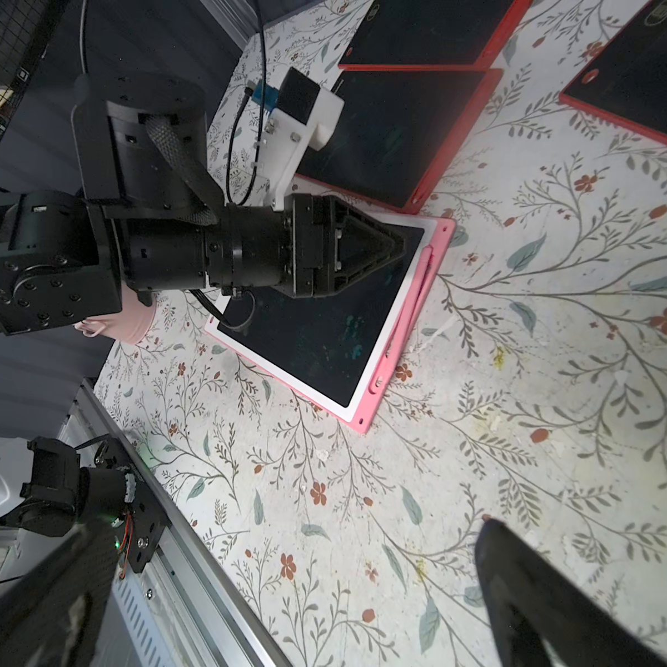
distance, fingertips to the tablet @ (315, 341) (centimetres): 28.4
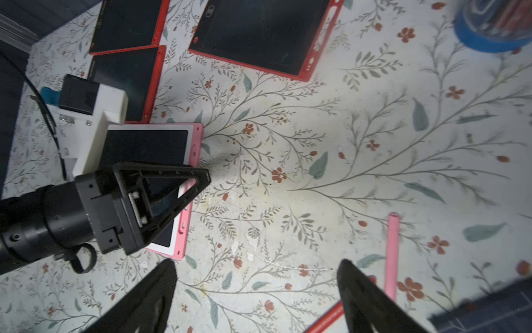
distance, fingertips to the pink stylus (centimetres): 16.2
